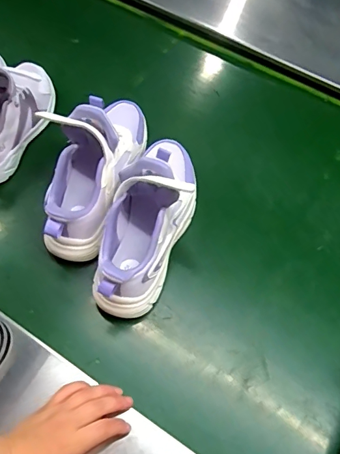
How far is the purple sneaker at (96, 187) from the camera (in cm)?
54.5
